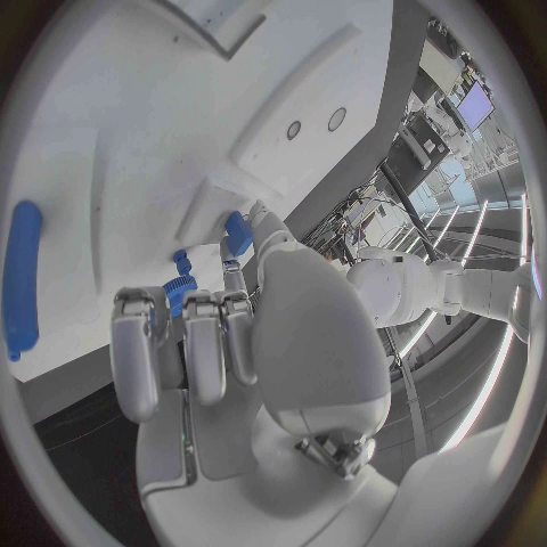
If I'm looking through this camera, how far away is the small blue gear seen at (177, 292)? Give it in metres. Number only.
0.156
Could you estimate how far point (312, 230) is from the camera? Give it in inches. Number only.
20.5
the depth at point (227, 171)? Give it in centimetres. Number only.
9.6
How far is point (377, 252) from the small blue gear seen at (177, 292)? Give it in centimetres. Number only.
29.7
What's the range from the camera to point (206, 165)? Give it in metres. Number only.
0.082
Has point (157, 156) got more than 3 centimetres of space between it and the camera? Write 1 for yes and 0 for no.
1
